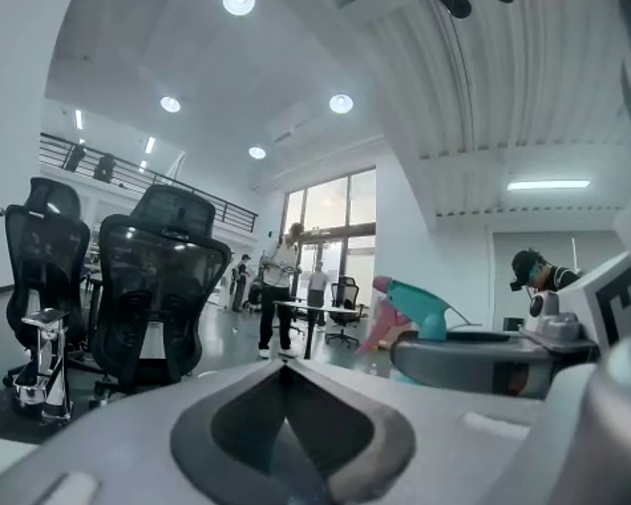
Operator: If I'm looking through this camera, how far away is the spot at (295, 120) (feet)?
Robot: About 14.5 ft.
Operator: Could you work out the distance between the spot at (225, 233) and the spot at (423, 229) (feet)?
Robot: About 18.0 ft.
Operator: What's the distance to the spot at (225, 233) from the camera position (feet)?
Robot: About 19.7 ft.
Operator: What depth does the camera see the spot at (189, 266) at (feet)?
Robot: About 2.2 ft.
